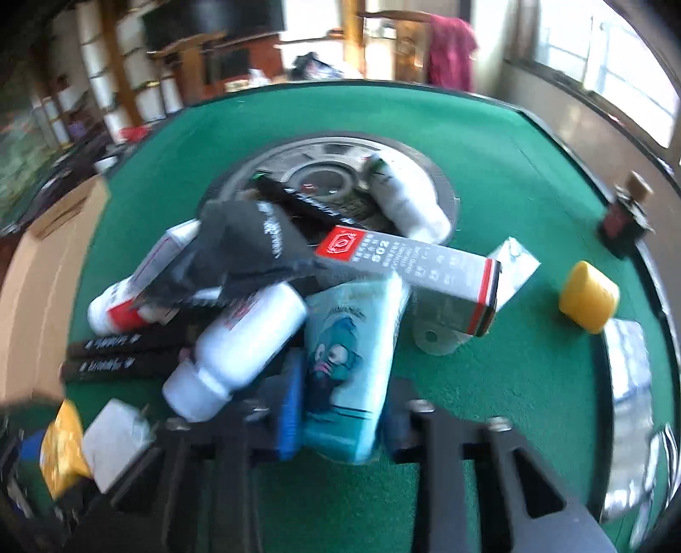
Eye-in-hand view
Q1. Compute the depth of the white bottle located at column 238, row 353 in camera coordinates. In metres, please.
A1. The depth is 0.101 m.

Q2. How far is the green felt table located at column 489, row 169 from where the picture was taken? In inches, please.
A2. The green felt table located at column 489, row 169 sits about 9.2 in away.

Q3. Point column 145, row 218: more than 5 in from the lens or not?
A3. Yes

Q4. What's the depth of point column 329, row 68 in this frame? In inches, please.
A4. Its depth is about 49.8 in.

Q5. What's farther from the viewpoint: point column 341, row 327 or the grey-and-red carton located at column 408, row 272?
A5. Looks like the grey-and-red carton located at column 408, row 272.

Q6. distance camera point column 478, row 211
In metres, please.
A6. The depth is 0.195 m.

